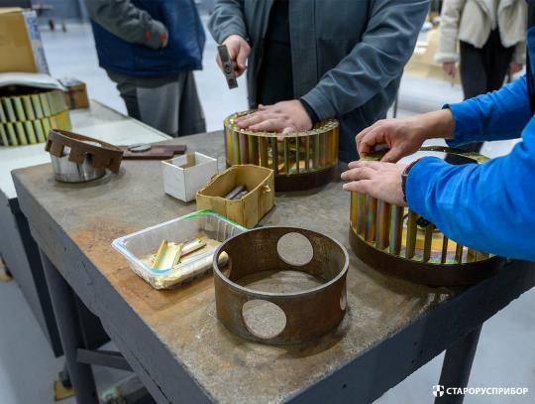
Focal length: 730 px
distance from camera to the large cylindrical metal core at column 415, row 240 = 1.35 m
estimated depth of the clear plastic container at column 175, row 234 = 1.51 m
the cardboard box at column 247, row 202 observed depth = 1.50 m
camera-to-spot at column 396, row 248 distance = 1.36 m
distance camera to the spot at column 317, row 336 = 1.23 m
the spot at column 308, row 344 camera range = 1.23 m
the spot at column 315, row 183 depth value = 1.73 m
